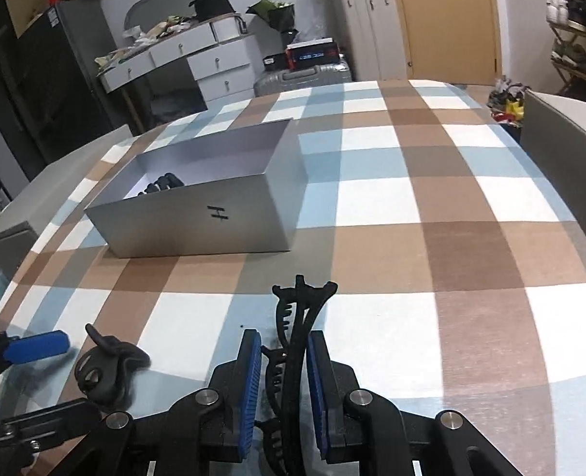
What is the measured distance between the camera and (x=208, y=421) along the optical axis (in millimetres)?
67

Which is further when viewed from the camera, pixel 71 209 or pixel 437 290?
pixel 71 209

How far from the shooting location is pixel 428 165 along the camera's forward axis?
0.855ft

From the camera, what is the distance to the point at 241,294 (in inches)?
7.65

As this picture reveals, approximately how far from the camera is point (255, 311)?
7.15 inches

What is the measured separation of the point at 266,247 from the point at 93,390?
15.3 cm

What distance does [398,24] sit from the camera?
46.63 inches

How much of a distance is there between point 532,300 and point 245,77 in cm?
171.1

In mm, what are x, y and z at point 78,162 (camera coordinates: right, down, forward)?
(-448, -170, 494)

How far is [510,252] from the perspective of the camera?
16.6 centimetres

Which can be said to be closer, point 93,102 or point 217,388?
point 217,388

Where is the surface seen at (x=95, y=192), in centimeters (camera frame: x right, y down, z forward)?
(-35.0, -8.9, 44.3)

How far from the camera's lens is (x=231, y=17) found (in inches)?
51.43

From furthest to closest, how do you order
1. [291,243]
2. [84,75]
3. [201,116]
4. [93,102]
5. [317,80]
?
[93,102] → [84,75] → [317,80] → [201,116] → [291,243]

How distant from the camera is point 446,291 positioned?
0.521 ft

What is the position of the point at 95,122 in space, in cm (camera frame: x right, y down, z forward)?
(-134.1, -82.8, 161.9)

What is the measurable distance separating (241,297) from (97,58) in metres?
2.195

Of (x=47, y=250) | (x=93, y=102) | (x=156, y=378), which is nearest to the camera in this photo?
(x=156, y=378)

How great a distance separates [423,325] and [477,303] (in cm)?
3.7

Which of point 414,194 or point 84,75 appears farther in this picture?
point 84,75

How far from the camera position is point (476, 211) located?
201 millimetres

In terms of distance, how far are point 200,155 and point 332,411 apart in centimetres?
26.7

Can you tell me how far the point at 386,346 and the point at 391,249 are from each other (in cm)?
7.2
